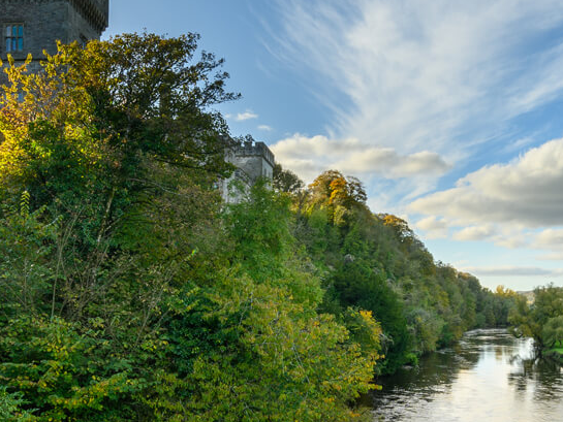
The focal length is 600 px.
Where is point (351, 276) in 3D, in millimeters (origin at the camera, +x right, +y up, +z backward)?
(5854, -5423, -48581)

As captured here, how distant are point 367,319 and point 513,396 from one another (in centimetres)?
1187

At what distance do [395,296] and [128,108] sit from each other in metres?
34.2

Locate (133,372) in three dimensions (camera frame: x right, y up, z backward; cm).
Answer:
(-301, -337, -1241)

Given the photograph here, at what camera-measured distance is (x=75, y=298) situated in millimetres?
12816

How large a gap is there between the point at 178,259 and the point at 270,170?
42509 millimetres

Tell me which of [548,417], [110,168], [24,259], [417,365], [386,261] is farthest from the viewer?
[386,261]

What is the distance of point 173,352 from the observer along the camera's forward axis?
14.1 meters

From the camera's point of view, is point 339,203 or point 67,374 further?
point 339,203

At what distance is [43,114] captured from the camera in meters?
20.6

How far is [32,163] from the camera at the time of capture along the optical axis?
17.5 meters

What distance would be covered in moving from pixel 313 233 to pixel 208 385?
42.8 metres

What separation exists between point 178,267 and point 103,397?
4.64 m

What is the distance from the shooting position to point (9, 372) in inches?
433

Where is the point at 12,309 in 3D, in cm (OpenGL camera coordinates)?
(-539, -203, -1244)

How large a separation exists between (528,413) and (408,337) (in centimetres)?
1526

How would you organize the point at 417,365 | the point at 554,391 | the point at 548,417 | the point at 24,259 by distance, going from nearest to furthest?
the point at 24,259 < the point at 548,417 < the point at 554,391 < the point at 417,365

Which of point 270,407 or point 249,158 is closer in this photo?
point 270,407

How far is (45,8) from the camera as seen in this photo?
33.1 m

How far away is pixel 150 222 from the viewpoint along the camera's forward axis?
1781 cm

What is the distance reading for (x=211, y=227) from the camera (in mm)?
19179

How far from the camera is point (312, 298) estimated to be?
25.1 metres

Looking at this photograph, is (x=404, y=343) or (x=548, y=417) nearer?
(x=548, y=417)
